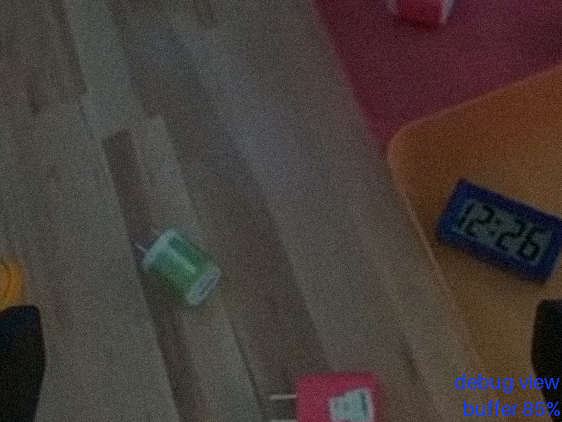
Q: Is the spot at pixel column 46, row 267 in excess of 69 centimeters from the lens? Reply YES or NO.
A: NO
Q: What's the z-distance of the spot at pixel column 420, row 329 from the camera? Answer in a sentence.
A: It's 39.1 centimeters away.
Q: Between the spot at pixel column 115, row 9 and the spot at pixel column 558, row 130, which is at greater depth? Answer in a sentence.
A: It's the spot at pixel column 115, row 9.
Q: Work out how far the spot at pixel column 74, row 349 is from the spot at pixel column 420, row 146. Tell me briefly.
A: About 23.1 centimeters apart.
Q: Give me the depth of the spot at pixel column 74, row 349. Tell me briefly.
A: About 42.5 centimeters from the camera.
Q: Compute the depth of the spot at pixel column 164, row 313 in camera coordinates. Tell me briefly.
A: About 42.2 centimeters from the camera.
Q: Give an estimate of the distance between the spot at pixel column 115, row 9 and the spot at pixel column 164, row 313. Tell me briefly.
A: Close to 22.8 centimeters.
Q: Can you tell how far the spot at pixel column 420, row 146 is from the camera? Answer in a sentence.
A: I'd say 37.9 centimeters.
